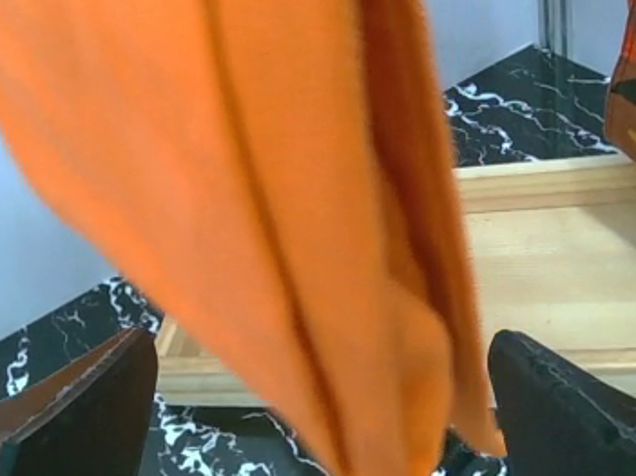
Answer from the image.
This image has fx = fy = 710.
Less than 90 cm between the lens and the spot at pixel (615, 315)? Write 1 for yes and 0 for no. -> 1
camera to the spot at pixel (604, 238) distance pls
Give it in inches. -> Estimated at 24.7 in.
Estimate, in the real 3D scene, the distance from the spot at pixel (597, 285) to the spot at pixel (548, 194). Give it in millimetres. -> Around 110 mm.
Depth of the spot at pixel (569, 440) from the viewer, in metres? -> Close to 0.104 m.
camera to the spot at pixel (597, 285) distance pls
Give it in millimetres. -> Somewhere near 592 mm.
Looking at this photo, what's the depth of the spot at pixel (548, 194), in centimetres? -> Around 66.4 cm.
